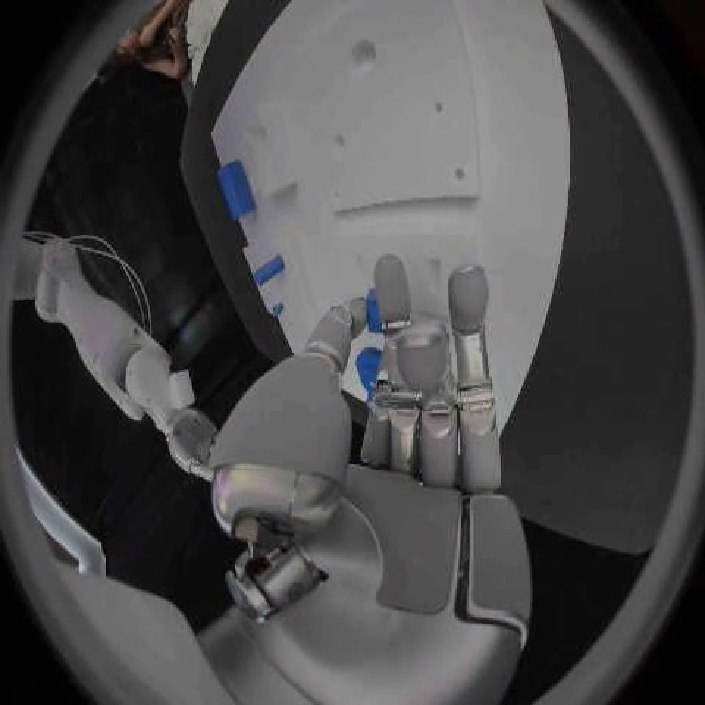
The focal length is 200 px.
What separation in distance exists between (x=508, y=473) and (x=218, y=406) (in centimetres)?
138.9

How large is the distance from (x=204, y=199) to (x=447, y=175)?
0.501 m

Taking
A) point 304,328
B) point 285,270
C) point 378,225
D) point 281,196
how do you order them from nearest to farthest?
point 378,225, point 281,196, point 285,270, point 304,328

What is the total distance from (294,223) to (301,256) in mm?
31

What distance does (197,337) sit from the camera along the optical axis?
957 mm

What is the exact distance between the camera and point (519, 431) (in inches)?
6.12

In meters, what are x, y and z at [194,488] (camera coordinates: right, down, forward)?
(-0.815, 0.547, 0.718)

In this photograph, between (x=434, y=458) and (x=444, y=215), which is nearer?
(x=434, y=458)

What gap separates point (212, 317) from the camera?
98.4 centimetres

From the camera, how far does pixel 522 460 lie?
16.9 cm

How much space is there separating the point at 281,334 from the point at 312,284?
0.211 m

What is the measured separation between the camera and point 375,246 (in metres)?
0.145

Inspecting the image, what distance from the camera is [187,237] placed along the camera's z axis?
0.666 meters

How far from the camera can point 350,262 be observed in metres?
0.172

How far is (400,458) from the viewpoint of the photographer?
0.292 feet

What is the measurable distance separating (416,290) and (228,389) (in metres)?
1.383

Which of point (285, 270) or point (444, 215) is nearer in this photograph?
point (444, 215)

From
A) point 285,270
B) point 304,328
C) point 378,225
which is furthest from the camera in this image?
point 304,328

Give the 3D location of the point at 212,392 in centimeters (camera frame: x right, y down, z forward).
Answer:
(-101.1, 22.5, 117.9)

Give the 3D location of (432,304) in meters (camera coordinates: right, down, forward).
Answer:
(0.055, -0.028, 0.138)

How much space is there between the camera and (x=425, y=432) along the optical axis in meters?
0.082

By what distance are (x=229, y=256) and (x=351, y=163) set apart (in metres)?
0.401

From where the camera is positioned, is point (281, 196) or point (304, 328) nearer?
point (281, 196)
